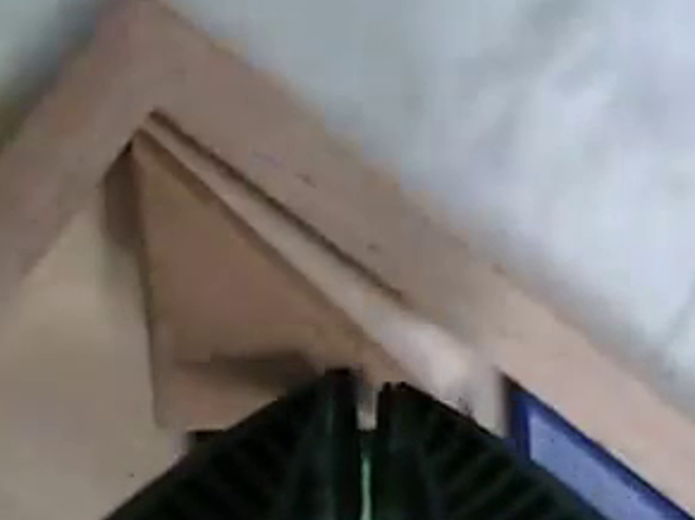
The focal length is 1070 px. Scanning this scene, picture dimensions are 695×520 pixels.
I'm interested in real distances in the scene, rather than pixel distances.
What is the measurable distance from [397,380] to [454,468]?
2.2 centimetres

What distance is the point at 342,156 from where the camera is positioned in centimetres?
12.2

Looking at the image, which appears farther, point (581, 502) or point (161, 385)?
point (161, 385)

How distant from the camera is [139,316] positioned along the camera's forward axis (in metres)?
0.13

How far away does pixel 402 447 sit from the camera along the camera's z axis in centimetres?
11.6

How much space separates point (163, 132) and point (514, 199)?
41mm

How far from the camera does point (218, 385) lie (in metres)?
0.14

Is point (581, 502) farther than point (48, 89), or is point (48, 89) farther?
point (48, 89)

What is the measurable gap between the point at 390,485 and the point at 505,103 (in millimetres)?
46

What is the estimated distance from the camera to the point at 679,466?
12.9 cm

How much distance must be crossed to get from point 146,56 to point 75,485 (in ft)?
0.18

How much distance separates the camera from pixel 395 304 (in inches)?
5.11

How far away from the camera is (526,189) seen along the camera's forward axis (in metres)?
0.13

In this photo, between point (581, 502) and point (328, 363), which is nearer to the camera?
point (581, 502)

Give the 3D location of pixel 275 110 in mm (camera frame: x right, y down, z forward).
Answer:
(-8, -17, 121)

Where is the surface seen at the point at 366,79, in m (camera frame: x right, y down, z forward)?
(0.002, -0.021, 0.124)

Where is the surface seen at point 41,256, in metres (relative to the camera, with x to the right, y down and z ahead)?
(-0.036, 0.000, 0.130)

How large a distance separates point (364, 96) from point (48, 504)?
6.7 cm

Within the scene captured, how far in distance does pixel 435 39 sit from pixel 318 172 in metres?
0.02

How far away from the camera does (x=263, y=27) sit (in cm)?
12.3

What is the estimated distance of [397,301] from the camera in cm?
13.0
